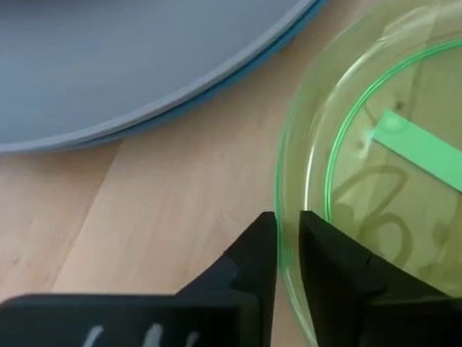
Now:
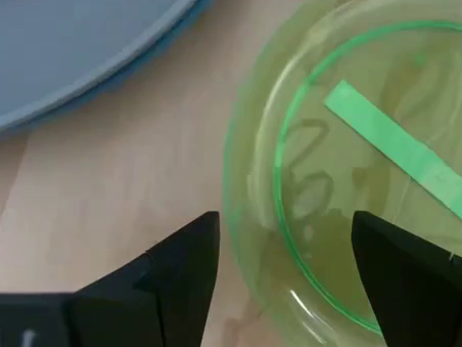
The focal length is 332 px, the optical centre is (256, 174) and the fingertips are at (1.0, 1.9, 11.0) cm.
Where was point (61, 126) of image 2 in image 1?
[148, 138]
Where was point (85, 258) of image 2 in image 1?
[155, 268]
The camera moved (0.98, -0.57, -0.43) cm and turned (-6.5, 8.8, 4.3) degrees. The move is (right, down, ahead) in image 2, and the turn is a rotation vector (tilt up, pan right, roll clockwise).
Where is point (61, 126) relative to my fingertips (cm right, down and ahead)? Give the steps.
Same point in image 1: (148, 138)
Lens distortion: small, but there's too little parallax to triangulate reliably
Depth by eye ≈ 11.9 cm
Right of the camera = (x - centre x) · depth / focal length = (61 - 256) · 11.9 / 332 = -7.0 cm
Down from the camera = (y - centre y) · depth / focal length = (126 - 174) · 11.9 / 332 = -1.7 cm
Offset = (right, down, depth) - fingertips = (-7.0, -1.7, 11.9) - (1.0, 1.9, 11.0) = (-8.0, -3.6, 0.9) cm
Between the fingers? no
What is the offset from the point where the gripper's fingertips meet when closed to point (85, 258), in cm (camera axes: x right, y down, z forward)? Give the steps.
Same point in image 1: (155, 268)
Lens distortion: small
Corrected for the turn = (155, 268) rotated by (6.5, -8.8, -4.3) degrees = (106, 242)
Shift in x = 106 - 85 = 21 px
Pixels from centre = 106 - 256 = -150 px
Depth = (focal length · move right - pixels from centre · move ahead) / shift = (332 · 0.98 - (-150) · (-0.43)) / 21 = (325.36 - 64.5) / 21 = 260.86 / 21 = 12.4 cm
Right of the camera = (x - centre x) · depth / focal length = (85 - 256) · 12.4 / 332 = -6.4 cm
Down from the camera = (y - centre y) · depth / focal length = (258 - 174) · 12.4 / 332 = 3.1 cm
Offset = (right, down, depth) - fingertips = (-6.4, 3.1, 12.4) - (1.0, 1.9, 11.0) = (-7.4, 1.2, 1.4) cm
Between the fingers? no
